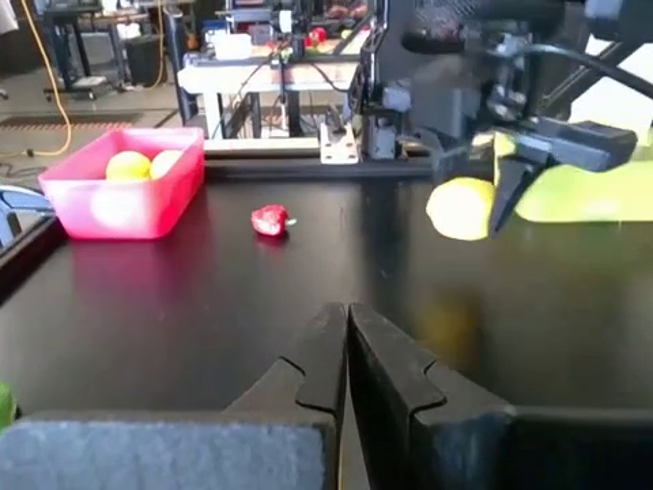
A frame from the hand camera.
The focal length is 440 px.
From the surface at <512, 276> to the surface at <60, 49> it is 555.6 centimetres.
The surface at <480, 320> has a depth from the camera of 33.3 centimetres.
From the surface at <355, 256> to the surface at <17, 117> it is 492.5 centimetres.
Going straight from the surface at <596, 30> to the surface at <480, 320> covers 19.7 centimetres.
Seen from the camera, the surface at <355, 256> lies at a depth of 41.6 centimetres.
Looking through the camera, the surface at <434, 120> is about 28.8 centimetres away.
In camera coordinates, the surface at <512, 276> has a depth of 38.4 centimetres.
